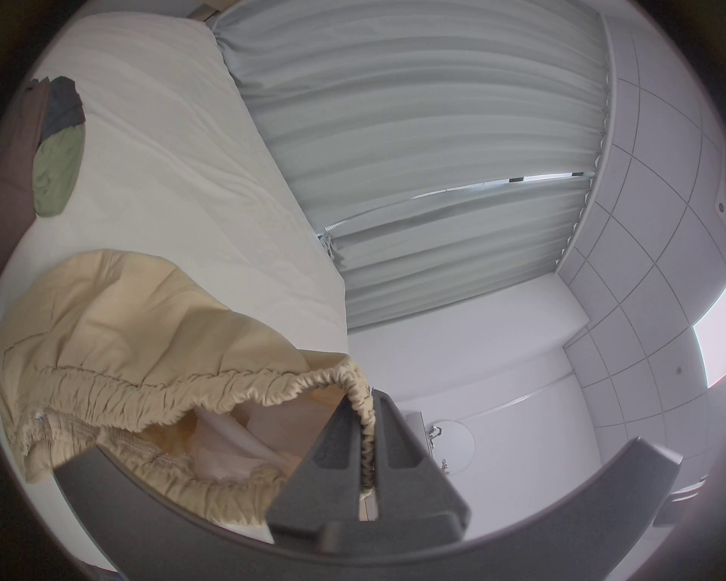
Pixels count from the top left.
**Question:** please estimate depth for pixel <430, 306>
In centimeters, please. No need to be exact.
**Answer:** 208

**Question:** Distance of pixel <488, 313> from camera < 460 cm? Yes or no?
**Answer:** Yes.

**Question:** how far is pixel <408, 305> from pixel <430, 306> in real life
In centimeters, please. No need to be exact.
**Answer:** 27

